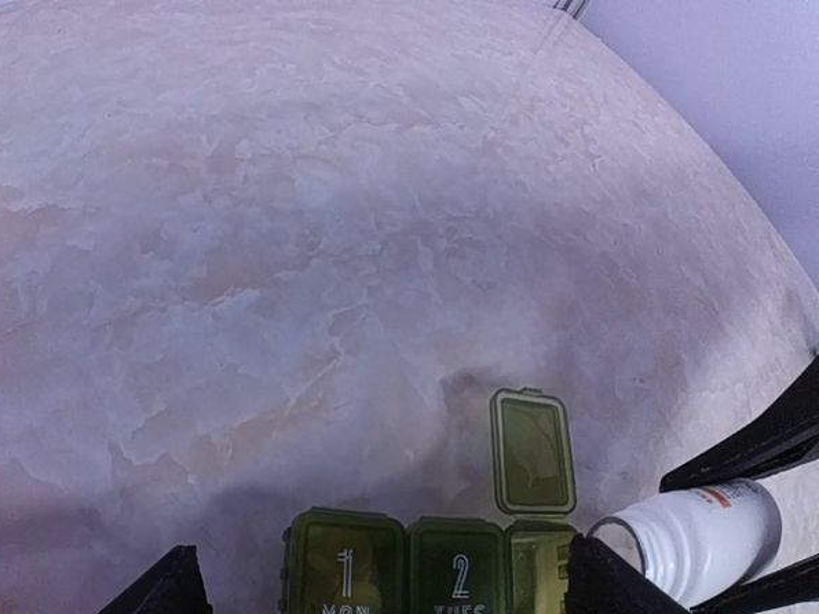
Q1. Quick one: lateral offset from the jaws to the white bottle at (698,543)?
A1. Right: 7.3 centimetres.

